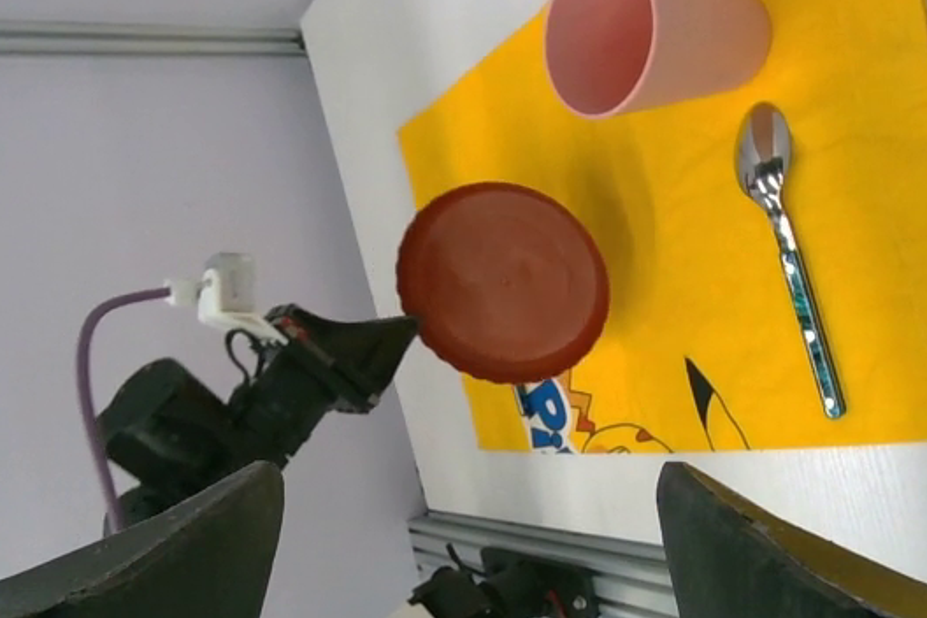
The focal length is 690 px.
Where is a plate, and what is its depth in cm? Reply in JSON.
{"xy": [504, 281], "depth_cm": 54.7}
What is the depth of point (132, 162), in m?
0.874
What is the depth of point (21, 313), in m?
0.796
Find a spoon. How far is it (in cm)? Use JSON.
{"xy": [785, 243], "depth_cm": 44.6}
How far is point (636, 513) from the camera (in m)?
0.634
